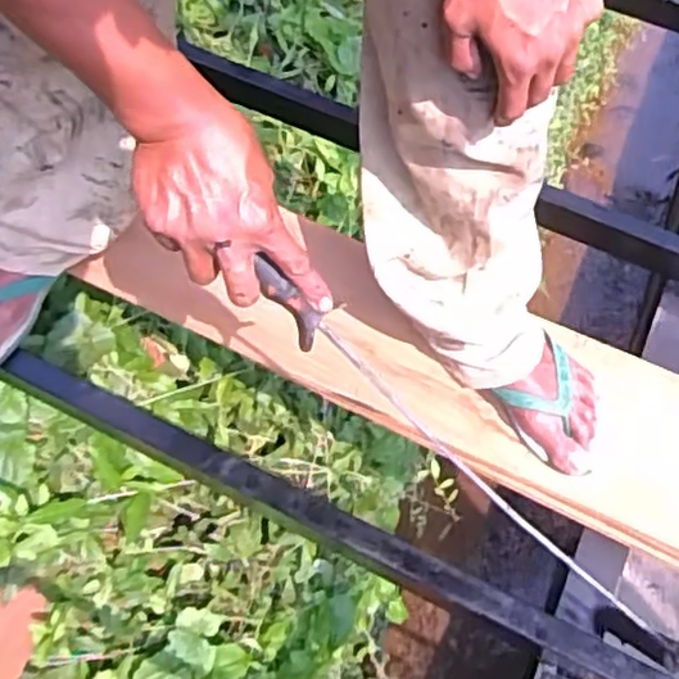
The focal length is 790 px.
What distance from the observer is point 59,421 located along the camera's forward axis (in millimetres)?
1088

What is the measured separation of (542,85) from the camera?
53.5 centimetres

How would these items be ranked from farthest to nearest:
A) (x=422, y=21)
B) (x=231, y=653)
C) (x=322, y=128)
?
(x=231, y=653), (x=322, y=128), (x=422, y=21)

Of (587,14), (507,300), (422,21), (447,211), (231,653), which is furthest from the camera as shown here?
(231,653)

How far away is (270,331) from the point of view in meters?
0.93

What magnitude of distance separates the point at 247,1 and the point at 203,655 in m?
1.22

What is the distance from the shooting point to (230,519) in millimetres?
1308

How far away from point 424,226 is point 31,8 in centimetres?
43.1

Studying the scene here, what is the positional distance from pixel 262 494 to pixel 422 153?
379 mm

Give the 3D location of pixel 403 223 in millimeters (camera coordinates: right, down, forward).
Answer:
(66, -116, 765)

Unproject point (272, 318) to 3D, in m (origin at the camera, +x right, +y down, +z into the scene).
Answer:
(-0.073, -0.029, 0.933)

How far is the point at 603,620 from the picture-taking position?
81.1 cm

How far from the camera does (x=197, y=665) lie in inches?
47.62

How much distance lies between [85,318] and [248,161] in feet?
2.34

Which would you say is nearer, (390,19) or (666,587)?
(390,19)

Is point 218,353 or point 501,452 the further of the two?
point 218,353

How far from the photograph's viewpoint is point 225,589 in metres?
1.30

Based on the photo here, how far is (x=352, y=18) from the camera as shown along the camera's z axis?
65.04 inches

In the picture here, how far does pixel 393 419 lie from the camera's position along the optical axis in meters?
0.89

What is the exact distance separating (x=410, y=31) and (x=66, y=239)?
1.560 feet

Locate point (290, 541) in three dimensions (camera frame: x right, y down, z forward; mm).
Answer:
(-71, 320, 1353)

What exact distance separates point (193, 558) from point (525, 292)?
2.436 feet

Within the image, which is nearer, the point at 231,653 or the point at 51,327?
the point at 51,327
